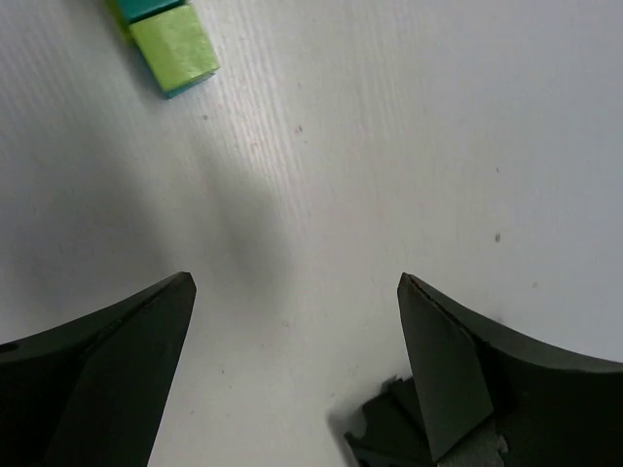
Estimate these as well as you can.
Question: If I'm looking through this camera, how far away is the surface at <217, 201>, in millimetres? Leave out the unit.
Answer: 219

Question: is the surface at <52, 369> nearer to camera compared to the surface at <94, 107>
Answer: yes

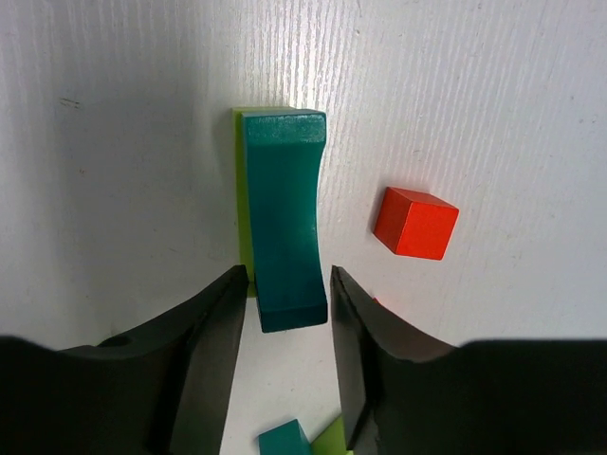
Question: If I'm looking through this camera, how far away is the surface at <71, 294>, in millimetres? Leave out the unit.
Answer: 165

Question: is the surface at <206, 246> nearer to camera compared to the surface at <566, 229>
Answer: yes

